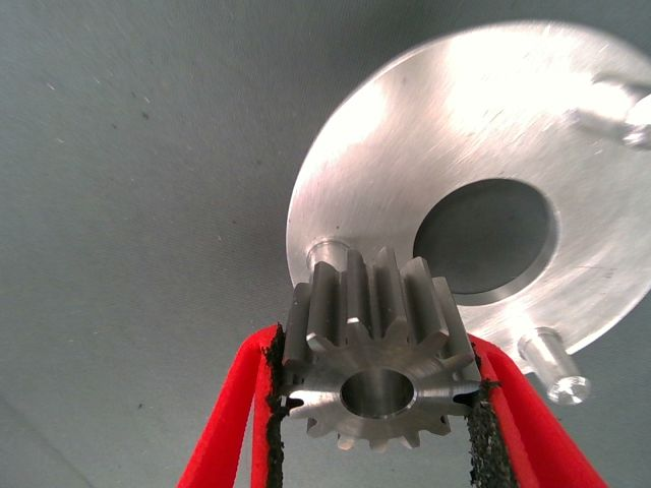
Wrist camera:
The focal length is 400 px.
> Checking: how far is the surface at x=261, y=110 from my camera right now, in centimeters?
Roughly 11.7cm from the viewpoint.
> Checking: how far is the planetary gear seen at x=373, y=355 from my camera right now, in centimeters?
Roughly 7.5cm from the viewpoint.
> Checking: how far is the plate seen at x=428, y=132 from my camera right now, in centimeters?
Roughly 11.7cm from the viewpoint.
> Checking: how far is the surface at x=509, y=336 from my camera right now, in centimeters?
Roughly 15.4cm from the viewpoint.
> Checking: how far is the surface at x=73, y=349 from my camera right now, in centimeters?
Roughly 16.0cm from the viewpoint.
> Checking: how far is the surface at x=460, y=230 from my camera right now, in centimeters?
Roughly 13.8cm from the viewpoint.
